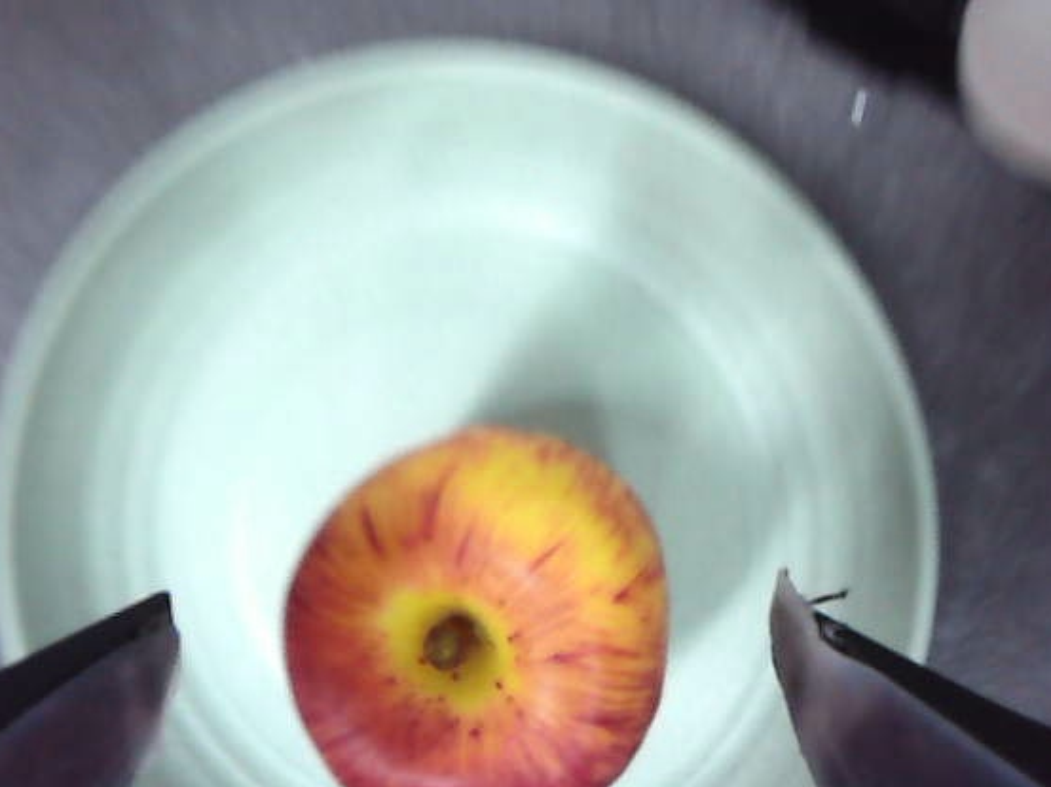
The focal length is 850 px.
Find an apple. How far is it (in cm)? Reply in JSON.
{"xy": [479, 607], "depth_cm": 12.8}
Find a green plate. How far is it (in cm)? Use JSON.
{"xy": [403, 245], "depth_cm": 19.9}
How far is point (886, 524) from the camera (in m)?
0.177
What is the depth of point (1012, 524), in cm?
19.1
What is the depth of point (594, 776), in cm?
12.7
